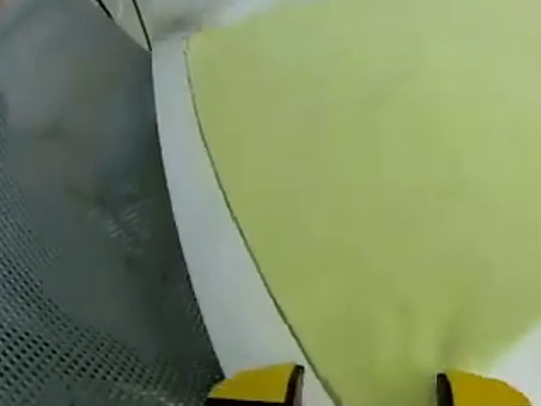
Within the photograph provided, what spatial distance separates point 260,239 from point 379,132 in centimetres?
9.3

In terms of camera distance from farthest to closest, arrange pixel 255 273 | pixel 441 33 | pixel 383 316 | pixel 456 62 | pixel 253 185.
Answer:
1. pixel 441 33
2. pixel 456 62
3. pixel 253 185
4. pixel 255 273
5. pixel 383 316

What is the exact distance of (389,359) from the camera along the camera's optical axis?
0.416 feet

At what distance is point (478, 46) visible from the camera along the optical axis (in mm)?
232

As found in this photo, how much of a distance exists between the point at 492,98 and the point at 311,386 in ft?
0.662

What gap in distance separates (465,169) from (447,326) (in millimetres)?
87

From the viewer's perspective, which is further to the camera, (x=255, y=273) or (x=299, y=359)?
(x=255, y=273)

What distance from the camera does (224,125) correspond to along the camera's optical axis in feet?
0.795

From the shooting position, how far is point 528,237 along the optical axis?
136 mm

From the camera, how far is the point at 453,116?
193mm

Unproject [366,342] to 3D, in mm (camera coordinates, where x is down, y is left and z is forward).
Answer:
(56, -36, 134)

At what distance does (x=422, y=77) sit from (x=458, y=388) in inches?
8.05

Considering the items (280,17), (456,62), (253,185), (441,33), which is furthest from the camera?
(280,17)

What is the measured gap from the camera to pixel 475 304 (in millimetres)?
128

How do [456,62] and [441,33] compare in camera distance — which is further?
[441,33]

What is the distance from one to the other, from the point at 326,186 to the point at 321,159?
0.020m

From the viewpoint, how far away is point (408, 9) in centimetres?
29.0

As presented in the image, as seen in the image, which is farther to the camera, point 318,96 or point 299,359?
point 318,96

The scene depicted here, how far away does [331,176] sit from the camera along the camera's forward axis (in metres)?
0.190

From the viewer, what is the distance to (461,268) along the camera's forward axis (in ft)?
0.456

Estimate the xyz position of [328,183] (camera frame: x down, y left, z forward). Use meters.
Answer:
(-0.010, -0.030, 0.187)

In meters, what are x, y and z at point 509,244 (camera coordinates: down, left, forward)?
(0.020, -0.107, 0.138)

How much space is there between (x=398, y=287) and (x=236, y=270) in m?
0.076
